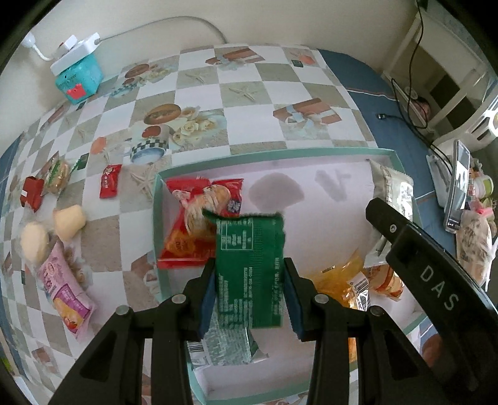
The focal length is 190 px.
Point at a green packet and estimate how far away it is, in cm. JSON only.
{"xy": [249, 242], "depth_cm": 10.4}
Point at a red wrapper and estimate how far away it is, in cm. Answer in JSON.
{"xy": [109, 176], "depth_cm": 17.2}
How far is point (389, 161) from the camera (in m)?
0.201
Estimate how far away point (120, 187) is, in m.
0.182
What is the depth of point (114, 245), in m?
0.165
